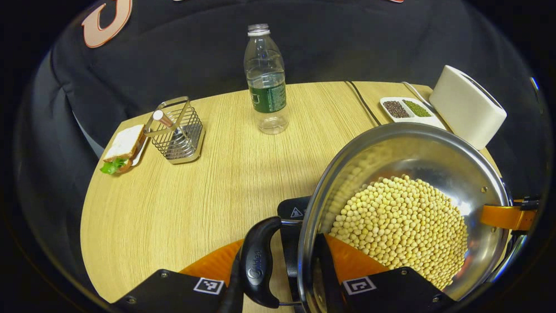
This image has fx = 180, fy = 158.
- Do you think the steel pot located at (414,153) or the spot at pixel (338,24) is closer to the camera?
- the steel pot located at (414,153)
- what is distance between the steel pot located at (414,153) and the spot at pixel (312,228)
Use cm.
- 16.7 cm
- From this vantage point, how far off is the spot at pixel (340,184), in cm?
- 15.8 cm
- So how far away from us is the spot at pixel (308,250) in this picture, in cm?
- 9.8 cm
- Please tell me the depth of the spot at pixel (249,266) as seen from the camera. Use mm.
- 86 mm
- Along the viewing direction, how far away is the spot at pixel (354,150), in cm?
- 14.3 cm
